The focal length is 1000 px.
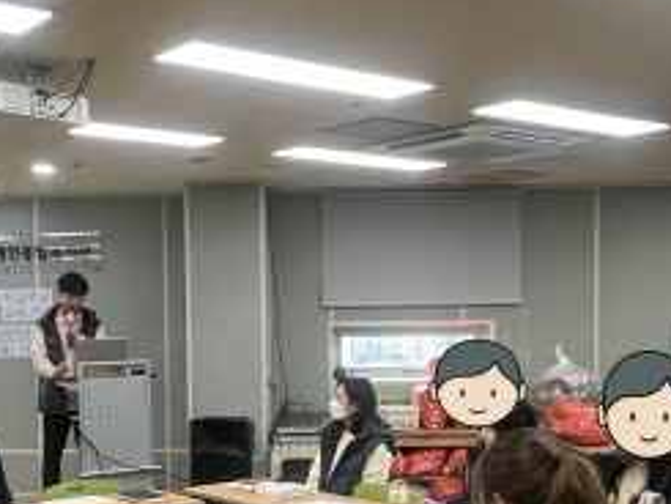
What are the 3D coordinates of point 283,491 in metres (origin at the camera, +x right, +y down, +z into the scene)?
(-0.26, 1.21, 4.94)

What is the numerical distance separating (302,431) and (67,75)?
162 inches

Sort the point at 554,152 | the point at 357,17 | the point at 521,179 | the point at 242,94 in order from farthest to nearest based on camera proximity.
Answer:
the point at 521,179 → the point at 554,152 → the point at 242,94 → the point at 357,17

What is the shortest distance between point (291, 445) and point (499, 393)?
414 centimetres

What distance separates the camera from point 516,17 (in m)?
3.80

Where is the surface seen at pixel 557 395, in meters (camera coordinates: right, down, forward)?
(1.27, 0.84, 5.86)

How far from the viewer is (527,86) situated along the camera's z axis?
16.0 ft

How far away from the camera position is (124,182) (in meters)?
7.56

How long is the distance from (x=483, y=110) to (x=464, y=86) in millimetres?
611

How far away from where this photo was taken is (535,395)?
6.18 m

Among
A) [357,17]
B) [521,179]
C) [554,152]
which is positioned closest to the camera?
[357,17]

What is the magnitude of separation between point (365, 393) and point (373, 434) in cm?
23

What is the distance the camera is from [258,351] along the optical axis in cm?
760

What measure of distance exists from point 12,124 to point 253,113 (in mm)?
1214

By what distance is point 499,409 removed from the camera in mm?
3578

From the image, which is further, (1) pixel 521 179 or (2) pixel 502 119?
(1) pixel 521 179

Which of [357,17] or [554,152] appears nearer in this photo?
[357,17]

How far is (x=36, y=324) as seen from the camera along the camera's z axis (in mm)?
7718

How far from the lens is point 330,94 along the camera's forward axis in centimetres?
486

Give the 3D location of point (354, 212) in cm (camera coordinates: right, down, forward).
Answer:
(14, -31, 828)

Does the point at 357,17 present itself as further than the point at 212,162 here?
No

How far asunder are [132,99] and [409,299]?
395 cm

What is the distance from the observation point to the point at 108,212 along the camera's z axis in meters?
8.34
